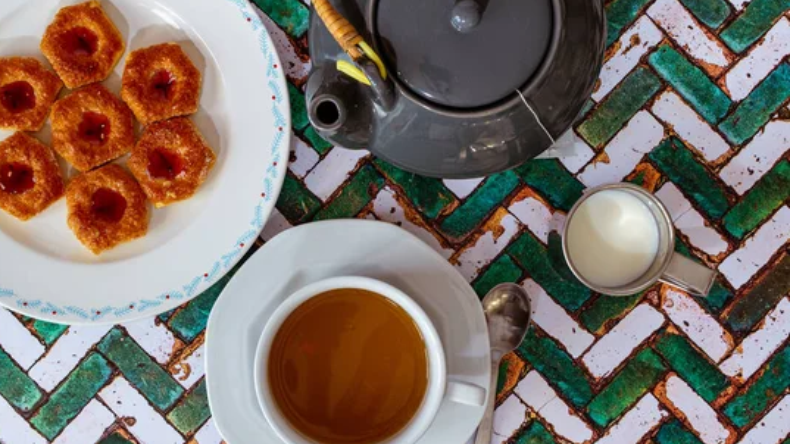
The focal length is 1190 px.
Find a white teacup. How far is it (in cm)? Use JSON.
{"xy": [424, 409], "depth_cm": 60.0}
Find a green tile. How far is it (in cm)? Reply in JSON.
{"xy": [72, 396], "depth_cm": 65.6}
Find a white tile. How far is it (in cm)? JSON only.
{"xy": [72, 443], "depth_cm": 65.8}
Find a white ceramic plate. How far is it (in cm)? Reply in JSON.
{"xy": [302, 271], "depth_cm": 62.7}
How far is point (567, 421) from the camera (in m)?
0.656
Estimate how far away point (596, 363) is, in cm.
65.4
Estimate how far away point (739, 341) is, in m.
0.654
